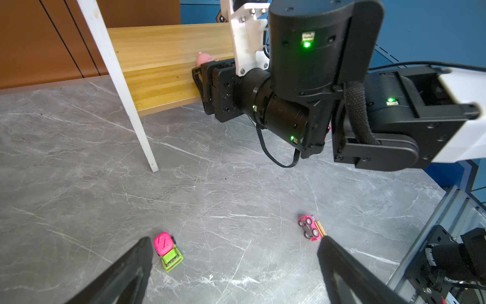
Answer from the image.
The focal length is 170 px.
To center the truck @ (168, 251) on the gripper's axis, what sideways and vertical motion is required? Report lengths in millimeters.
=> 105 millimeters to the left, 168 millimeters down
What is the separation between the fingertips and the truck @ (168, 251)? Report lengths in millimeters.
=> Approx. 228 millimeters
